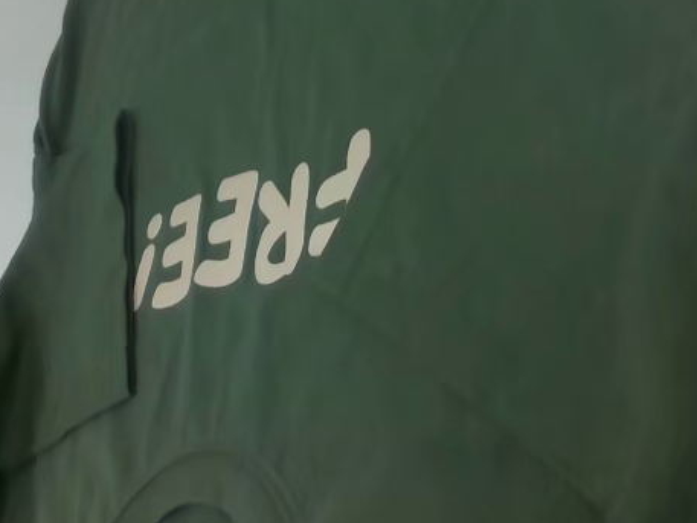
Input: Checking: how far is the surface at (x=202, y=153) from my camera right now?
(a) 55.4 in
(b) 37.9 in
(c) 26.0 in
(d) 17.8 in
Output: (d) 17.8 in
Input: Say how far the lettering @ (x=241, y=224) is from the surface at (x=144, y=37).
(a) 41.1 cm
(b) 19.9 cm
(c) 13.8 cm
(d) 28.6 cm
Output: (b) 19.9 cm
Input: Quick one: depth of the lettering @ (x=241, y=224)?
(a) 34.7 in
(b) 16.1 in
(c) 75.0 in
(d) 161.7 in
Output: (b) 16.1 in
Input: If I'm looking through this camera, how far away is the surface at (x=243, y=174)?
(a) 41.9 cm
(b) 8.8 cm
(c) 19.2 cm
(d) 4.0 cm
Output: (a) 41.9 cm
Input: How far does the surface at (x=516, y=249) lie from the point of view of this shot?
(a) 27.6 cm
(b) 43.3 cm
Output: (a) 27.6 cm
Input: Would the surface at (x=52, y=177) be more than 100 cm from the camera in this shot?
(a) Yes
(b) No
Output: (b) No
